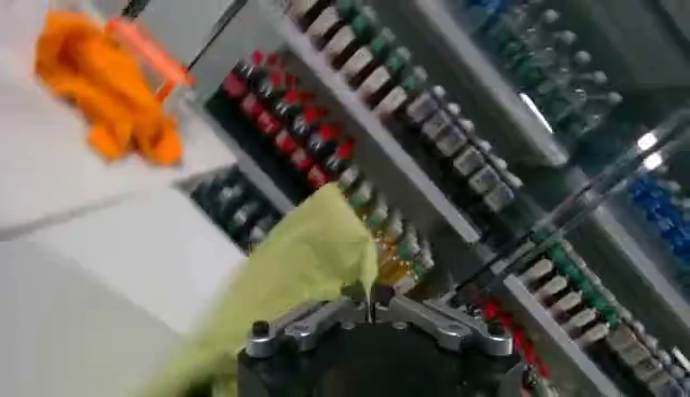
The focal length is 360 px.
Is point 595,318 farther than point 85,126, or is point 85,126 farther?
point 595,318

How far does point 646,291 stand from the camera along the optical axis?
4.279 feet

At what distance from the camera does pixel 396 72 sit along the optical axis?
1045 millimetres

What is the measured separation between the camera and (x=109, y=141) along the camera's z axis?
49.8 centimetres

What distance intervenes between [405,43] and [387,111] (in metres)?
0.375

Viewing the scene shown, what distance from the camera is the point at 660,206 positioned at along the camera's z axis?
3.606ft

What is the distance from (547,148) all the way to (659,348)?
79.4cm

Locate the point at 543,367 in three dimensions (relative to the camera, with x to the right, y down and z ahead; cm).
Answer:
(67.3, 55.8, 120.0)

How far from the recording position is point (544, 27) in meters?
1.033

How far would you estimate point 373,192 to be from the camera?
48.13 inches

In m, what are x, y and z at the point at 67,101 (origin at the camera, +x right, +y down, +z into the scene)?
(-0.395, -0.143, 0.499)

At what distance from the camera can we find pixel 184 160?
650 mm

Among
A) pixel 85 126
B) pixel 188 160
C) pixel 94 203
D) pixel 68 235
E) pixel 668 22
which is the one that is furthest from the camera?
pixel 668 22

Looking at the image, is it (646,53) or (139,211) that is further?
(646,53)

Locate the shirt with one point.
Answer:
(292,270)

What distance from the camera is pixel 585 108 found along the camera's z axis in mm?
1054

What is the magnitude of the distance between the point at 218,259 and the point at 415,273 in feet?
2.478

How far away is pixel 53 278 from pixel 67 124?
0.251 meters
